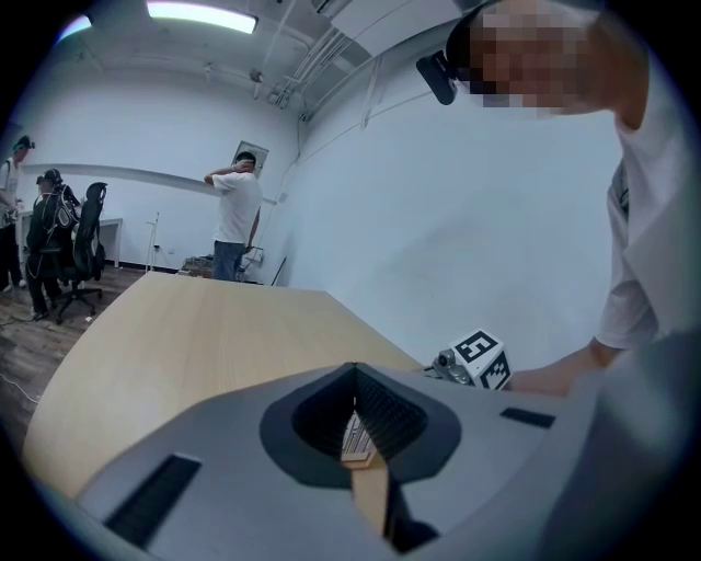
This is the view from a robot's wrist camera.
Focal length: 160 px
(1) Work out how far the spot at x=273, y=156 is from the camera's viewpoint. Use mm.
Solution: 2046 millimetres.
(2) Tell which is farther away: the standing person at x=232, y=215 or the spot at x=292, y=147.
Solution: The spot at x=292, y=147.
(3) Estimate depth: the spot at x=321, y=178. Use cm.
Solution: 144.1 centimetres.
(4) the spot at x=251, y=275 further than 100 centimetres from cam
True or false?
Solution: True.
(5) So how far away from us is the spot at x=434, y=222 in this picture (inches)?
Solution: 24.2 inches.
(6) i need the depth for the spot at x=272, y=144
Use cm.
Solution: 196.1 centimetres.
